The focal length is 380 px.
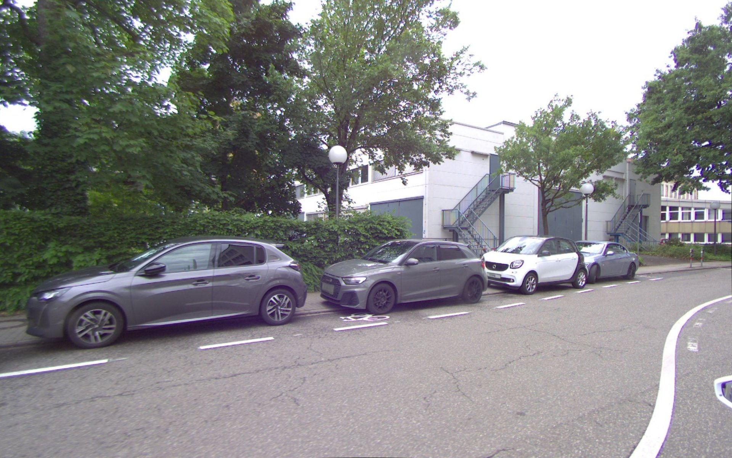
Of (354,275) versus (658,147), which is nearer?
(354,275)

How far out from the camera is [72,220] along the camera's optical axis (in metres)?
7.37

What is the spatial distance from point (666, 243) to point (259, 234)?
29600 millimetres

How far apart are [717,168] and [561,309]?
2684cm

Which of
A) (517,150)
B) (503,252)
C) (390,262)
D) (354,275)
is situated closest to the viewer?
(354,275)

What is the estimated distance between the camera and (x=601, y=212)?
1244 inches

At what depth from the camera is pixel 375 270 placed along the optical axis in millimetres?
7320

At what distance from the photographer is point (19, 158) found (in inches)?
345

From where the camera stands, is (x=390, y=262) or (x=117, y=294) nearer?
(x=117, y=294)

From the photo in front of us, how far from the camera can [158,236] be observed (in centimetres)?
817

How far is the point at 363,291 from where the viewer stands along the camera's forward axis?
7148 millimetres

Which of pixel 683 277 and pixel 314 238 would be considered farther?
pixel 683 277

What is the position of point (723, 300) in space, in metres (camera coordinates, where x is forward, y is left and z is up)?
(8.93, -8.43, -1.56)

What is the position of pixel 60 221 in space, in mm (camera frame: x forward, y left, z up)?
(7299, 5989, 181)

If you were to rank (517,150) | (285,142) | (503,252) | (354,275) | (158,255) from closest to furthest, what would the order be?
(158,255)
(354,275)
(503,252)
(285,142)
(517,150)

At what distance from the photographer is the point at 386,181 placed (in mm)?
24977

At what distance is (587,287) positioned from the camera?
10.9 metres

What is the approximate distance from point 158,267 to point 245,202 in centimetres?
1208

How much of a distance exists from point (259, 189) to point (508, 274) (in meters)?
8.98

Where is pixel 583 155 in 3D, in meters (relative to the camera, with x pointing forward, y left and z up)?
(20.56, -11.74, 4.03)

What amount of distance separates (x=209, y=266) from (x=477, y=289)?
5864 mm

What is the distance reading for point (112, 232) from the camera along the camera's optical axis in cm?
773

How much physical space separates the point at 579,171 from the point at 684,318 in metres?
14.0
